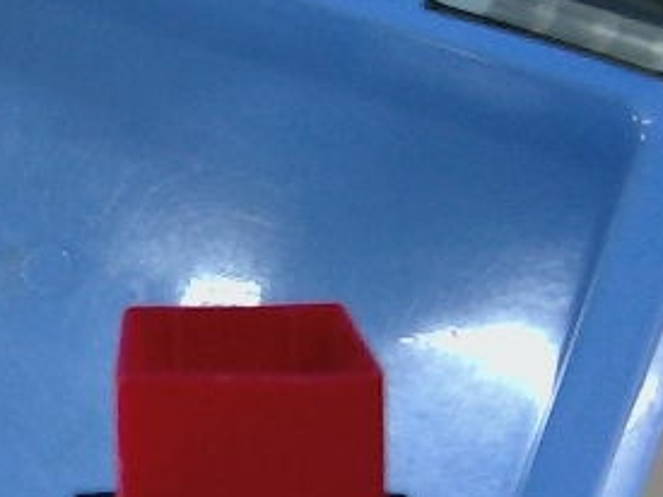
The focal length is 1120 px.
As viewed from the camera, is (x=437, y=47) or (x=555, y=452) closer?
(x=437, y=47)

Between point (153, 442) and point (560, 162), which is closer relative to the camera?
point (153, 442)

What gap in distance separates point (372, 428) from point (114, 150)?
22.5 centimetres

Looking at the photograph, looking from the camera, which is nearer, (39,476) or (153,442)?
(153,442)

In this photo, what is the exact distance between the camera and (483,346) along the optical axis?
382 millimetres

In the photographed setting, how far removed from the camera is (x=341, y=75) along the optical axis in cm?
35.7

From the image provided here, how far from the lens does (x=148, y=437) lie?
14.2cm

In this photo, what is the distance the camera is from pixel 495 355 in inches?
15.08

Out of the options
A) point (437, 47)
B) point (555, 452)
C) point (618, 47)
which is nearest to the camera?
point (618, 47)

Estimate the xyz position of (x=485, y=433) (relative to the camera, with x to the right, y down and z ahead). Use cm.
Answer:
(5.0, 6.0, 38.8)

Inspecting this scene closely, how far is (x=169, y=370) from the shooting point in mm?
143

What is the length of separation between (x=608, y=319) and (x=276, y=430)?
25.7cm

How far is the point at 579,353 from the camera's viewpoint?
15.22 inches

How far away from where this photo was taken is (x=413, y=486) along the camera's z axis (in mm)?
387

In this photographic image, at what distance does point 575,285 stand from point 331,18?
0.390 ft

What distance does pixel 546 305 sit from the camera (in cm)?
38.3

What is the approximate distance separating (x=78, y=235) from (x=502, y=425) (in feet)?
0.505

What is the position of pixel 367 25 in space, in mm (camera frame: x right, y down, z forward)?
(12, -71, 355)

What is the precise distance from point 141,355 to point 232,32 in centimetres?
21.6

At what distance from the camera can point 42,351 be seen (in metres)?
0.360

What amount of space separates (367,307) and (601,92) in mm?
101

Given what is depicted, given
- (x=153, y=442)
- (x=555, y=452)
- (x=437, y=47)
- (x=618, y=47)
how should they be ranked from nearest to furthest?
(x=153, y=442) < (x=618, y=47) < (x=437, y=47) < (x=555, y=452)

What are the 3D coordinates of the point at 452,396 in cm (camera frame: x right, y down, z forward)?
(3.9, 4.8, 38.4)
